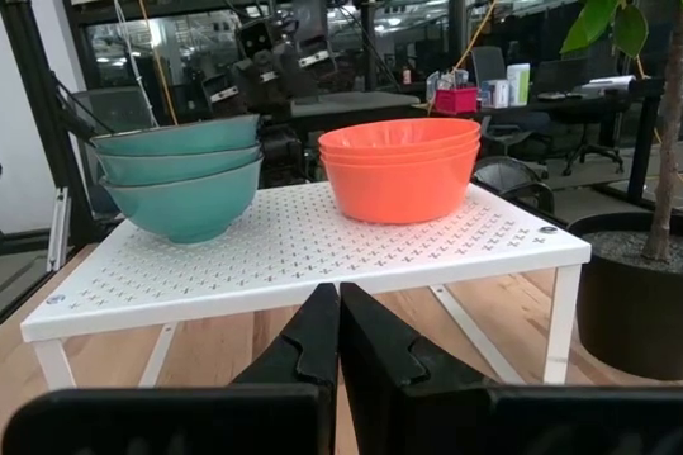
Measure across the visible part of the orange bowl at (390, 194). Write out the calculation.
Physical span ~ 9.8 cm
Opposite edges: (334, 193), (467, 184)
Apparent span = sqrt((467 - 334)**2 + (193 - 184)**2) = 133 px
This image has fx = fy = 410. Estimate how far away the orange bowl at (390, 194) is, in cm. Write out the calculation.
Depth = focal length * physical span / apparent span = 410 * 9.8 / 133 = 30.2 cm
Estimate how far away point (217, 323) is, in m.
0.467
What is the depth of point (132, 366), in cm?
40.6
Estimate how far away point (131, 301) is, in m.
0.235
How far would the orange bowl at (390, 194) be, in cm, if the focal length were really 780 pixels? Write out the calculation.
Depth = focal length * physical span / apparent span = 780 * 9.8 / 133 = 57.5 cm
